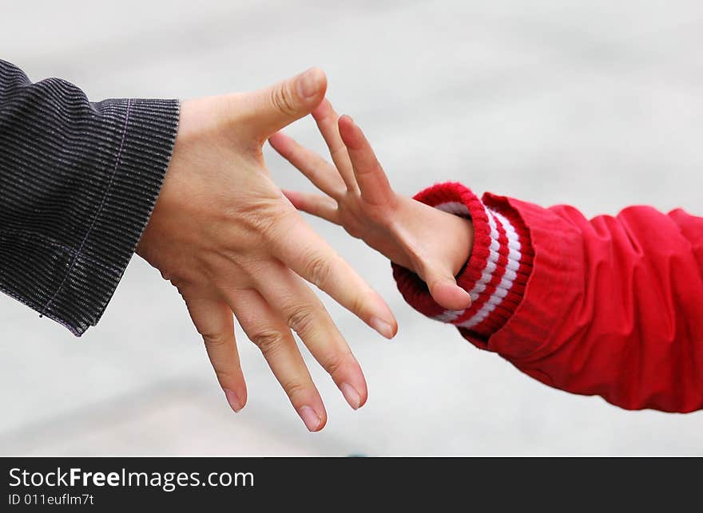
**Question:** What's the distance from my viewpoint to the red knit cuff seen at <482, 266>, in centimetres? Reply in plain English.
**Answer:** The distance from the camera to the red knit cuff seen at <482, 266> is 72.7 centimetres.

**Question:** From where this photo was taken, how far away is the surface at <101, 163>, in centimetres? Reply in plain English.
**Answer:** Seen from the camera, the surface at <101, 163> lies at a depth of 68.0 centimetres.

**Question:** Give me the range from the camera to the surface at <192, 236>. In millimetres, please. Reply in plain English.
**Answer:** The range from the camera to the surface at <192, 236> is 715 millimetres.

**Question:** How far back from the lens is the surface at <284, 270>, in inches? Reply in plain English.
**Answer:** The surface at <284, 270> appears at a camera distance of 28.6 inches.

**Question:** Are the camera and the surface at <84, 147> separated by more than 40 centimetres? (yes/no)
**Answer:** yes

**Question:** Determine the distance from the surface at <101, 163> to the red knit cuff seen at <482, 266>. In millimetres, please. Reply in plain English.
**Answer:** The real-world distance between the surface at <101, 163> and the red knit cuff seen at <482, 266> is approximately 202 millimetres.

